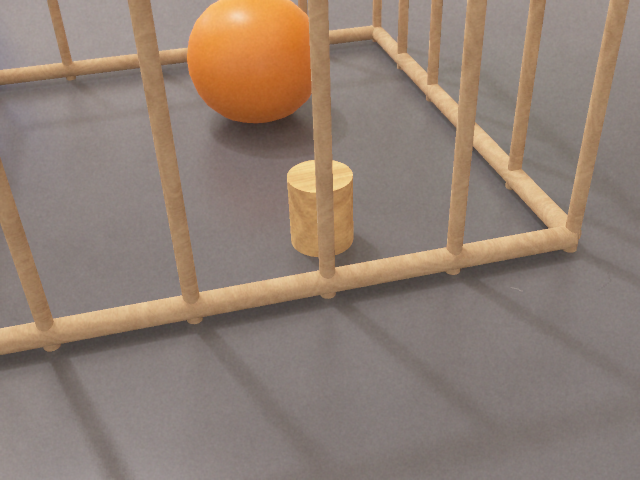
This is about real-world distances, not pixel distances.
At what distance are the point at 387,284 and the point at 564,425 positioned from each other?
0.284 feet

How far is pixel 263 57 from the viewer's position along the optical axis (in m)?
0.357

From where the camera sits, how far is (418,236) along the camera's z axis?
308 millimetres

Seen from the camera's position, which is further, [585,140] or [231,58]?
[231,58]

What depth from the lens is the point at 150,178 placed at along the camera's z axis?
0.356 metres

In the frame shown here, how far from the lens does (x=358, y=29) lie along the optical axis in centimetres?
49.1

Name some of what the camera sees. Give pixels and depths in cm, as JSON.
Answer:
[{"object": "cylinder", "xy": [307, 207], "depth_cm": 28.5}]

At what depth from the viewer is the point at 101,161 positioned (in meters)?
0.372

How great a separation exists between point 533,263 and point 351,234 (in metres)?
0.074

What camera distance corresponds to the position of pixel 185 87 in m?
0.446

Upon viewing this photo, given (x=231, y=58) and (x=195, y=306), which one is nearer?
(x=195, y=306)

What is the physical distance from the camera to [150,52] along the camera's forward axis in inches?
8.17

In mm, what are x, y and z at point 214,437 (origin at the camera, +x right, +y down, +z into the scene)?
(-33, 61, 224)

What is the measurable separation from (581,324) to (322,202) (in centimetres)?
10.3

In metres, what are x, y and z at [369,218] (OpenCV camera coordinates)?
(0.022, -0.010, 0.320)

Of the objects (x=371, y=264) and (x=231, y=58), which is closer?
(x=371, y=264)

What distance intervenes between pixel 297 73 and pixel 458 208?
13.9 centimetres

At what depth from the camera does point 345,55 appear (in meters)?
0.480
